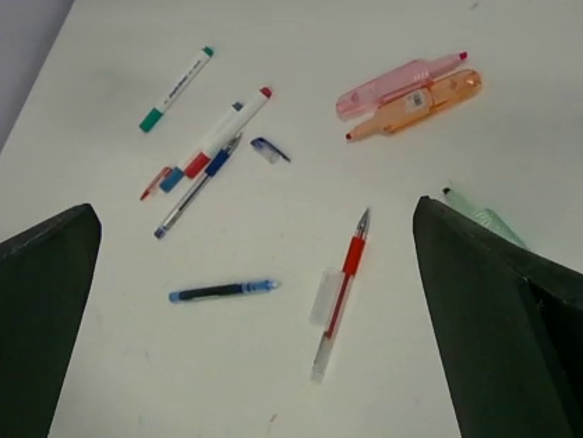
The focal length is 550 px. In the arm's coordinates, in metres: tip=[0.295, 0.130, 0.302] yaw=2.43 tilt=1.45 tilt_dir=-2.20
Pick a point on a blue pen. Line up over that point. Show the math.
Blue pen: at (230, 147)
Going straight down, the gripper lands at: (506, 359)
Error right in the picture ≈ -0.216 m
Error up in the picture ≈ 0.222 m
Picture right, in the arm's axes = (cos(yaw), sin(yaw)) = (cos(2.43), sin(2.43)) = (-0.757, 0.653)
Picture up, in the arm's axes = (-sin(yaw), cos(yaw)) = (-0.653, -0.757)
Move = error right × picture right + error up × picture up = -0.216 × (-0.757, 0.653) + 0.222 × (-0.653, -0.757) = (0.019, -0.309) m
New position = tip + move = (0.295, 0.130) + (0.019, -0.309) = (0.314, -0.179) m
Length of the move = √(0.019² + (-0.309)²) = 0.310 m
Lined up before the move (within 0.02 m)? 0.310 ≥ 0.02, so no
